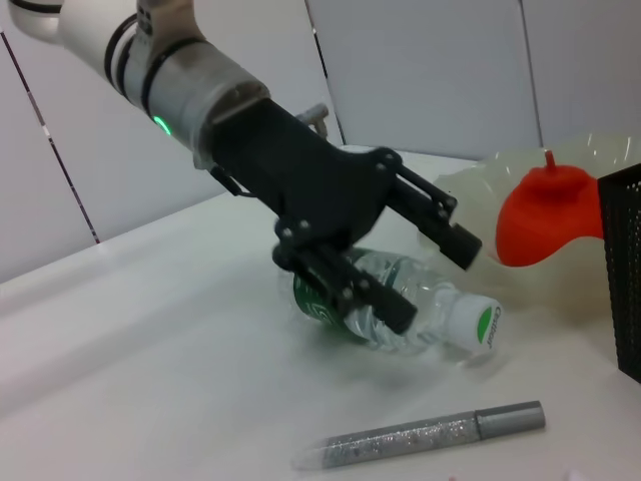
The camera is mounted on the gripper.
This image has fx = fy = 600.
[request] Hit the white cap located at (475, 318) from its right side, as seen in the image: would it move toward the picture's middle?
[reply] Yes
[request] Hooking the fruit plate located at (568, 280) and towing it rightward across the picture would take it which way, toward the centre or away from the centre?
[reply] Away from the centre
